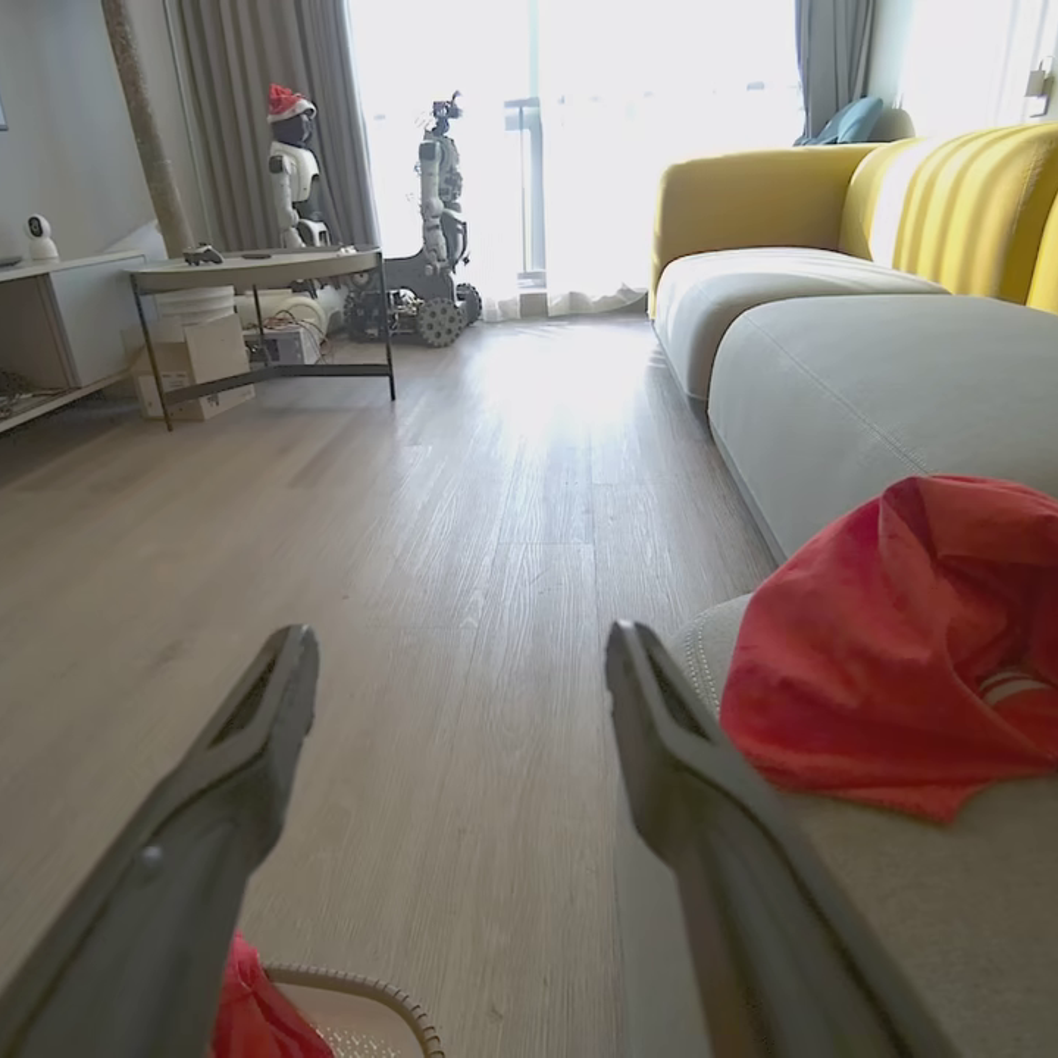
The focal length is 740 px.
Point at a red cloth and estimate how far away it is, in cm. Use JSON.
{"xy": [969, 656], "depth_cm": 29.4}
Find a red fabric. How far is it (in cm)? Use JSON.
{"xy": [252, 1016], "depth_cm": 45.3}
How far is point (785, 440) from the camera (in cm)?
106.0
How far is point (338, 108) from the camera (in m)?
3.531
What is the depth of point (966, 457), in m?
0.681
